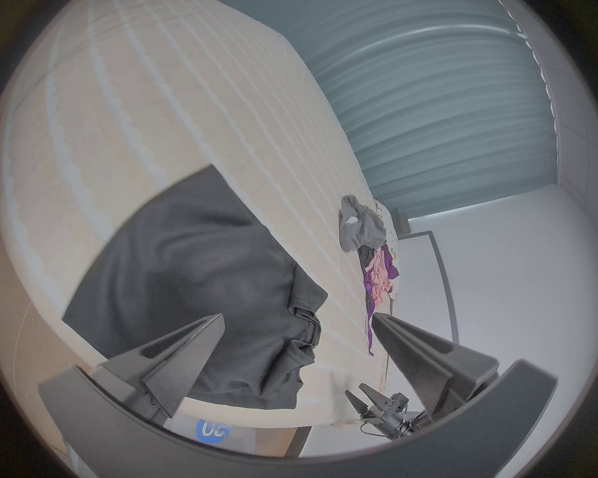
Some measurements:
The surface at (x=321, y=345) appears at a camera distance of 12.0 inches.
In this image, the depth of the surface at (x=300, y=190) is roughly 13.5 inches.
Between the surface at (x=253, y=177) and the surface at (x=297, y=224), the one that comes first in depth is the surface at (x=253, y=177).
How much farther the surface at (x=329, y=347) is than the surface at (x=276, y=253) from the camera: 3.6 inches.
